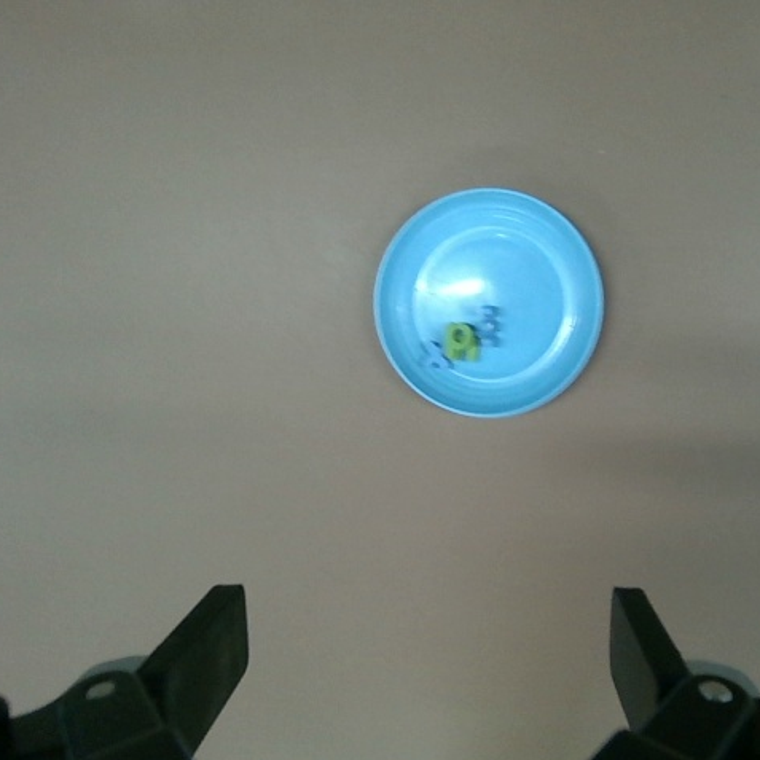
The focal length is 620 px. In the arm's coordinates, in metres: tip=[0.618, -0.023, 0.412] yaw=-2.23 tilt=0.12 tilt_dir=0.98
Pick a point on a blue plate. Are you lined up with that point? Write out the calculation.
Blue plate: at (488, 293)
Where the gripper would land: (510, 416)
Gap right in the picture ≈ -0.020 m
Gap up in the picture ≈ 0.109 m
Picture right, in the arm's axes = (cos(yaw), sin(yaw)) = (cos(-2.23), sin(-2.23)) = (-0.612, -0.790)
Picture up, in the arm's axes = (-sin(yaw), cos(yaw)) = (0.790, -0.612)
Move = gap right × picture right + gap up × picture up = -0.020 × (-0.612, -0.790) + 0.109 × (0.790, -0.612) = (0.098, -0.051) m
Goal = tip + move = (0.618, -0.023) + (0.098, -0.051) = (0.716, -0.074) m
Length of the move = √(0.098² + (-0.051)²) = 0.110 m
Lined up (within 0.02 m)? 0.110 ≥ 0.02, so no
